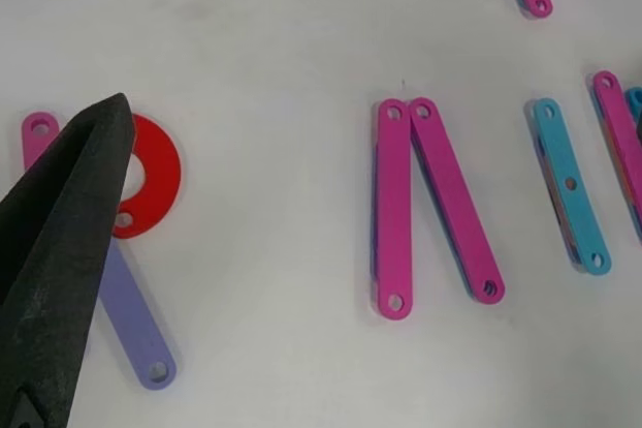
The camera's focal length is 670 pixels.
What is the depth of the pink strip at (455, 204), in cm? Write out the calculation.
Real size ≈ 12.9 cm
Endpoints: (415, 100), (493, 303)
Size in the image = √((493 − 415)² + (303 − 100)²) = 217 px
Depth = focal length × real size / size in the image = 670 × 12.9 / 217 = 39.8 cm
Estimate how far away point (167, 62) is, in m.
0.38
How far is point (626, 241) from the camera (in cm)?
43.6
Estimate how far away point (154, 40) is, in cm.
38.0
